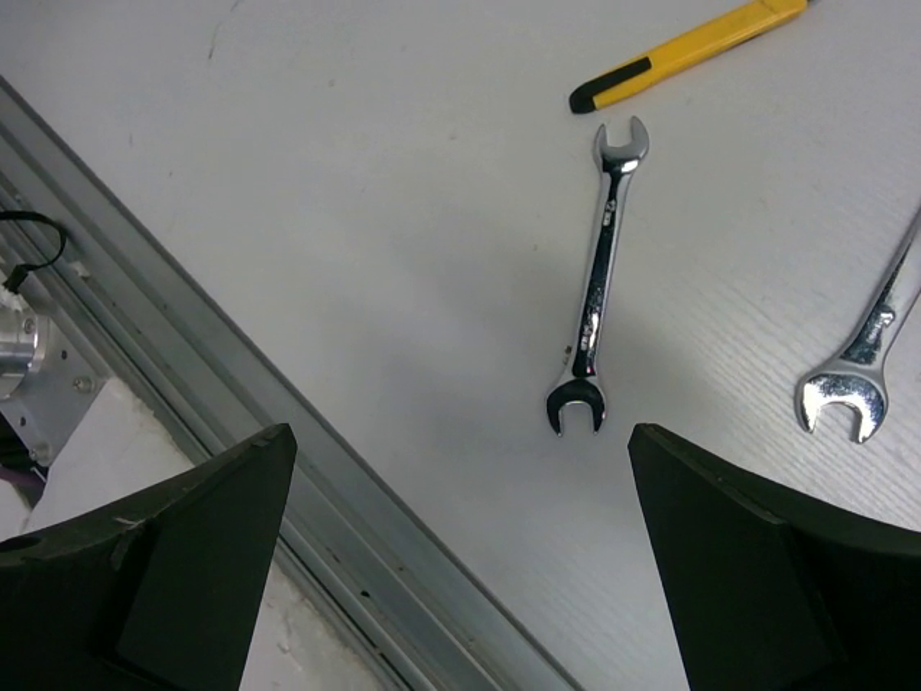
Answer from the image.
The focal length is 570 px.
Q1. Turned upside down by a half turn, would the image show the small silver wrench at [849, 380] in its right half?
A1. no

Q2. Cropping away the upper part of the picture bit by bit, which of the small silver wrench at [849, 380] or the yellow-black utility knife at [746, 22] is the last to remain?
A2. the small silver wrench

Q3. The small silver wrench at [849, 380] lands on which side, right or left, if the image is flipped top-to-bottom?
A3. right

